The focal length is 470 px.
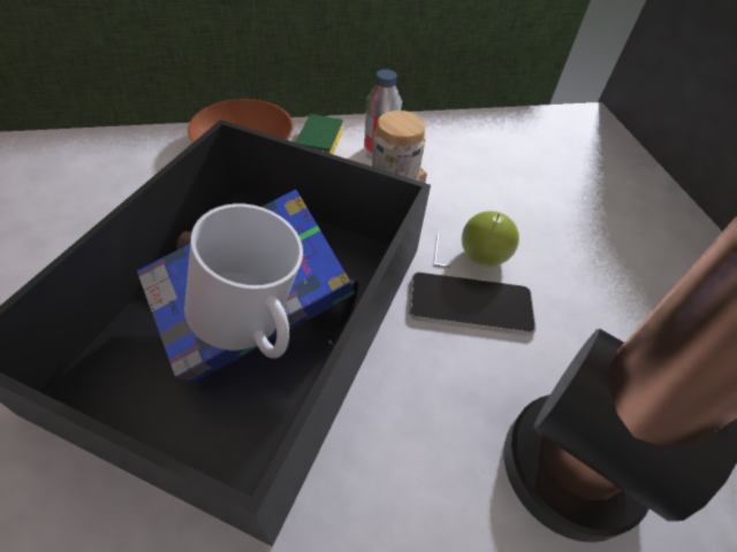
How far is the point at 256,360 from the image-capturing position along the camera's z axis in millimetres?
531

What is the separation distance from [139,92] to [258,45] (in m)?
0.266

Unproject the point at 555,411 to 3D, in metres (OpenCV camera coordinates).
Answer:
(0.144, 0.104, 0.358)

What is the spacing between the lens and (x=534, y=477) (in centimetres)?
43.6

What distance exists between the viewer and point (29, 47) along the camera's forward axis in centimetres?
85.9

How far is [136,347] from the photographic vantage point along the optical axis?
532mm

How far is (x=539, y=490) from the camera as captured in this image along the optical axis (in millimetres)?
429

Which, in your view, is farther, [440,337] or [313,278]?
[440,337]

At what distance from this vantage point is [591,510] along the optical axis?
421 mm

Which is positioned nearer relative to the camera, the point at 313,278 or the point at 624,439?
the point at 624,439

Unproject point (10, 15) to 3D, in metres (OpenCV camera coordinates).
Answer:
(-0.626, -0.457, 0.815)

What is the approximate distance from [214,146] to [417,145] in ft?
0.891

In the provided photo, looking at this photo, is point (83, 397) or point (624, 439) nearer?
point (624, 439)

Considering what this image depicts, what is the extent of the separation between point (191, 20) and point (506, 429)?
888 mm

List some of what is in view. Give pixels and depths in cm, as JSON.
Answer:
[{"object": "phone", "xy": [472, 304], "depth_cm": 59.5}, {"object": "mug", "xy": [245, 260], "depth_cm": 46.9}, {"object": "jar", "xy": [400, 144], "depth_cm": 61.7}, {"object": "sponge", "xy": [321, 132], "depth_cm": 78.2}]

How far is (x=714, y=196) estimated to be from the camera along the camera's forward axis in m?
0.734

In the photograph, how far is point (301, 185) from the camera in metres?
0.645

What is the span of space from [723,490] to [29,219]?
2.972ft
